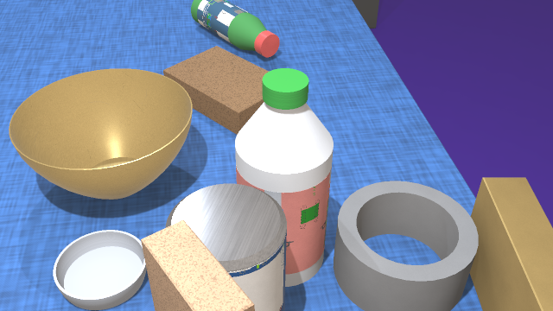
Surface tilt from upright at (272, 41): 0 deg
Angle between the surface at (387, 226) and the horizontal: 90 deg
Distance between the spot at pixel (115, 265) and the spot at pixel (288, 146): 18.6 centimeters
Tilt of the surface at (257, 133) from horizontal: 57 deg
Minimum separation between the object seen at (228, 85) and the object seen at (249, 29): 3.8 centimeters
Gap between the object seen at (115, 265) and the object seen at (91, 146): 3.0 centimeters
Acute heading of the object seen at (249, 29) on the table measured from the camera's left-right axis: 50 deg
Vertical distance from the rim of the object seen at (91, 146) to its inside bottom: 7.3 centimeters
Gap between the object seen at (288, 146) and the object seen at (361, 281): 0.8 centimeters
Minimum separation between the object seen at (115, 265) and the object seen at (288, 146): 7.3 centimeters
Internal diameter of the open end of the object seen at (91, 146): 15.1 centimeters
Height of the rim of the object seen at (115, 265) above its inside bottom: 1.5 centimeters
